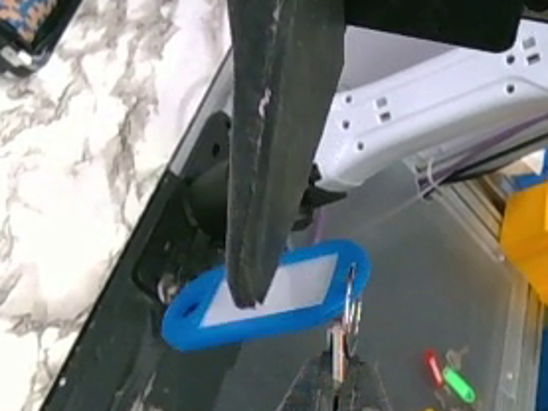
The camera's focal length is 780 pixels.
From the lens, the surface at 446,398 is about 32.9 inches away.
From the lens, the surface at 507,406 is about 36.3 inches away.
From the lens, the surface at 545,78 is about 18.5 inches away.
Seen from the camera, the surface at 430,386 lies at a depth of 32.5 inches.
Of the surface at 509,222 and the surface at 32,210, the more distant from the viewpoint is the surface at 509,222.
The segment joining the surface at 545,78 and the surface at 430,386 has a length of 17.8 inches.
